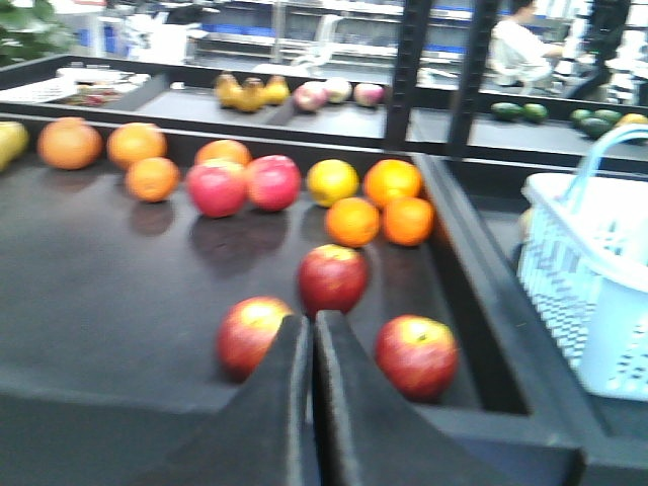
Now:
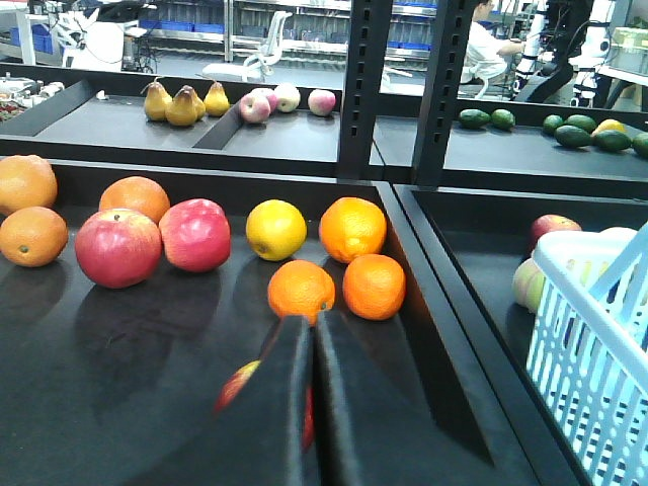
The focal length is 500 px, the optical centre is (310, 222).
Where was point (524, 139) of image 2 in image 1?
[553, 130]
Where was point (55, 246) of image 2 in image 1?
[169, 186]
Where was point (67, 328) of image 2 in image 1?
[184, 238]
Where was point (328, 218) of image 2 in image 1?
[373, 174]
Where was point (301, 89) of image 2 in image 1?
[349, 82]
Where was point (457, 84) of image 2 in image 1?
[483, 71]
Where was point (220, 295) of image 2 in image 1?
[289, 225]
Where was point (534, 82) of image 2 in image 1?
[572, 83]
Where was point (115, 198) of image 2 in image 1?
[212, 154]
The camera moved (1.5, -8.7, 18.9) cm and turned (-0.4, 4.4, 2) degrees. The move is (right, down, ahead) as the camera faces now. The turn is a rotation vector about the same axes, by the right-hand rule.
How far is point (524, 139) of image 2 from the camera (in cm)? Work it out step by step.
In image 1: (553, 130)
Lens distortion: small
With the camera's turn undone = (553, 130) rotated by (0.4, -4.4, -2) degrees = (504, 122)
Parallax in x = 504 - 524 = -20 px
Pixels from centre = 504 - 310 = 194 px
Depth = (focal length * move right - pixels from centre * move ahead) / parallax = (500 * 1.5 - 194 * 18.9) / (-20) = (750 - 3666.6) / (-20) = -2916.6 / (-20) = 145.8 cm
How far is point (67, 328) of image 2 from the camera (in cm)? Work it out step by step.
In image 1: (184, 238)
Lens distortion: small
With the camera's turn undone = (184, 238) rotated by (0.4, -4.4, -2) degrees = (143, 240)
Parallax in y = 240 - 328 = -88 px
Pixels from centre = 240 - 222 = 18 px
Depth = (focal length * move down - pixels from centre * move ahead) / parallax = (500 * (-8.7) - 18 * 18.9) / (-88) = (-4350 - 340.2) / (-88) = -4690.2 / (-88) = 53.3 cm
